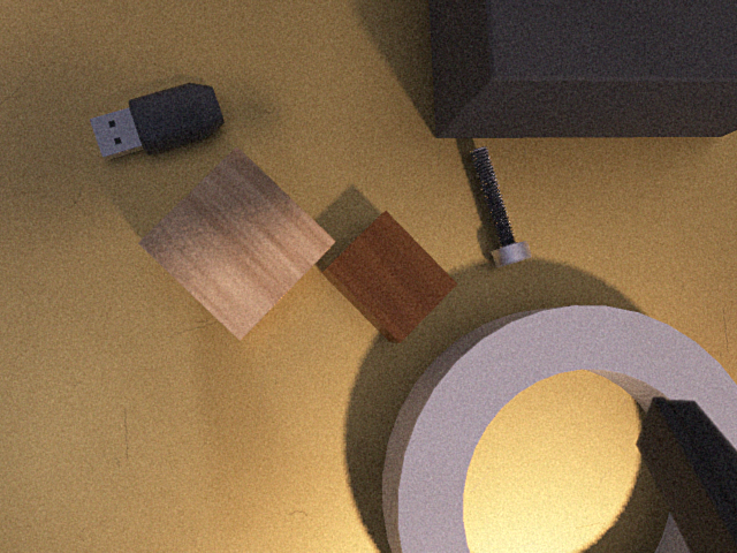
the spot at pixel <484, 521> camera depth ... 228 millimetres.
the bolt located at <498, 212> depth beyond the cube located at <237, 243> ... 41 millimetres.
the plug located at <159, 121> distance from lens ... 212 millimetres.
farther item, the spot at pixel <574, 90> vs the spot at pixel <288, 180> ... The spot at pixel <288, 180>.
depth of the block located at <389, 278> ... 213 millimetres.
